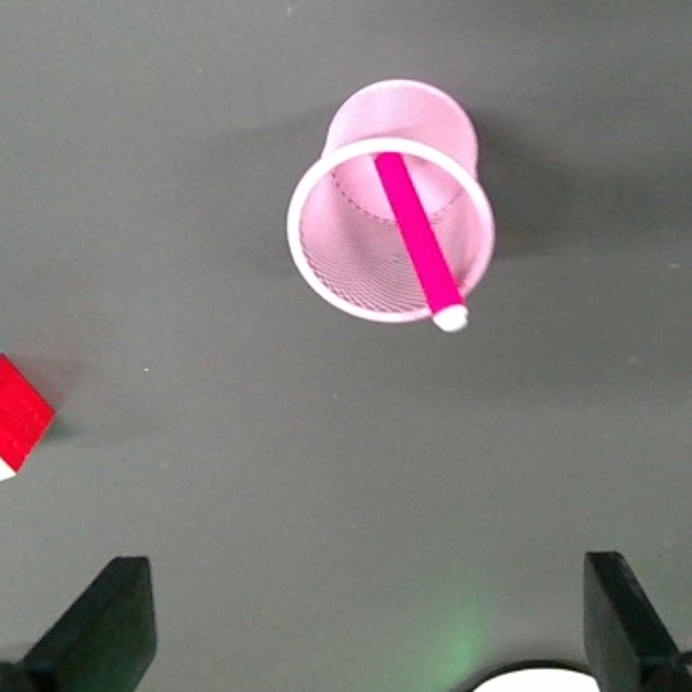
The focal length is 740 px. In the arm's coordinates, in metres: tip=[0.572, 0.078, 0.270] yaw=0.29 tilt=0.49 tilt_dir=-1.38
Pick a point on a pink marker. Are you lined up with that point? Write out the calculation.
Pink marker: pixel (432, 267)
Going straight down, the gripper lands at: (417, 221)
Offset right in the picture: about 0.007 m
Offset up in the picture: about -0.015 m
Picture right, in the arm's axes = (cos(yaw), sin(yaw)) = (cos(0.29), sin(0.29)) = (0.958, 0.286)
Picture up, in the arm's axes = (-sin(yaw), cos(yaw)) = (-0.286, 0.958)
Move = offset right * picture right + offset up * picture up = 0.007 * (0.958, 0.286) + (-0.015) * (-0.286, 0.958) = (0.011, -0.012) m
Goal = tip + move = (0.572, 0.078) + (0.011, -0.012) = (0.583, 0.066) m
Distance to move = sqrt(0.011^2 + (-0.012)^2) = 0.016 m
Lined up (within 0.02 m)? 0.016 < 0.02, so yes
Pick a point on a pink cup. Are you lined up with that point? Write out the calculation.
Pink cup: pixel (346, 244)
Going straight down, the gripper lands at: (417, 221)
Offset right in the picture: about -0.039 m
Offset up in the picture: about -0.030 m
Picture right, in the arm's axes = (cos(yaw), sin(yaw)) = (cos(0.29), sin(0.29)) = (0.958, 0.286)
Picture up, in the arm's axes = (-sin(yaw), cos(yaw)) = (-0.286, 0.958)
Move = offset right * picture right + offset up * picture up = -0.039 * (0.958, 0.286) + (-0.030) * (-0.286, 0.958) = (-0.029, -0.040) m
Goal = tip + move = (0.572, 0.078) + (-0.029, -0.040) = (0.543, 0.038) m
Distance to move = sqrt((-0.029)^2 + (-0.040)^2) = 0.049 m
Lined up (within 0.02 m)? 0.049 >= 0.02, so no
